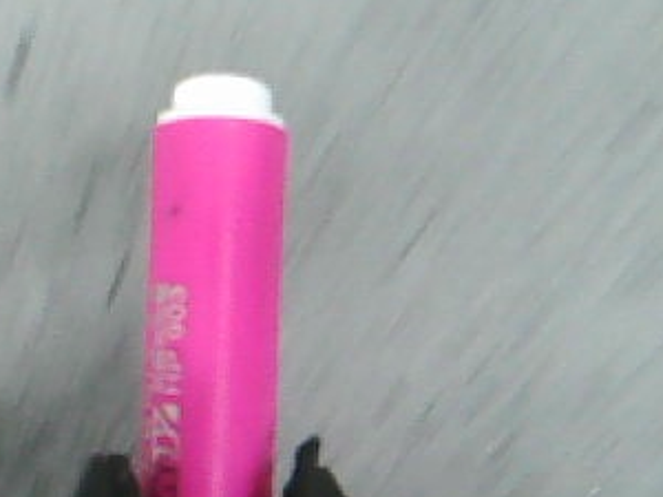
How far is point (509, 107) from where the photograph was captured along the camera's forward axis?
8.25 inches

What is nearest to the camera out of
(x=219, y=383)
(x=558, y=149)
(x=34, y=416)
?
(x=219, y=383)

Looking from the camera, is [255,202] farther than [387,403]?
No

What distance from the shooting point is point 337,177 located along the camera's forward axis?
20.1 centimetres

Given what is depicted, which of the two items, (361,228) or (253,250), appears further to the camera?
(361,228)

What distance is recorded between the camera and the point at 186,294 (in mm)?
103

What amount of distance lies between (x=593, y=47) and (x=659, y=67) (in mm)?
13

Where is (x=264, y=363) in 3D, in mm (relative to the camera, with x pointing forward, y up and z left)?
(106, -11, 7)

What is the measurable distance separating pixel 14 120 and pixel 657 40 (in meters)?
0.12

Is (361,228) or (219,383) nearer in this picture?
(219,383)

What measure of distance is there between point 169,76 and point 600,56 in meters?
0.08

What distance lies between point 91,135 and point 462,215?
69 millimetres

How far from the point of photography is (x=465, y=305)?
19.9cm

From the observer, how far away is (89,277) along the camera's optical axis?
188mm

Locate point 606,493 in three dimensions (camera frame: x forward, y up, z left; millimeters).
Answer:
(195, -42, -47)

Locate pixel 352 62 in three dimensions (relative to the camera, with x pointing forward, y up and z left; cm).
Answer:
(20.6, 3.5, -0.4)

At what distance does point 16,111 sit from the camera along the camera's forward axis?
0.19m

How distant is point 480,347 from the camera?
7.78 inches

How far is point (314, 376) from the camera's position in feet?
0.63

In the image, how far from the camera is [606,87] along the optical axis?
21.4 centimetres

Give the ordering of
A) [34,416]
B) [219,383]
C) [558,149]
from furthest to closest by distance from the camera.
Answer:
[558,149]
[34,416]
[219,383]

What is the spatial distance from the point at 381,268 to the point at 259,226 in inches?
3.71
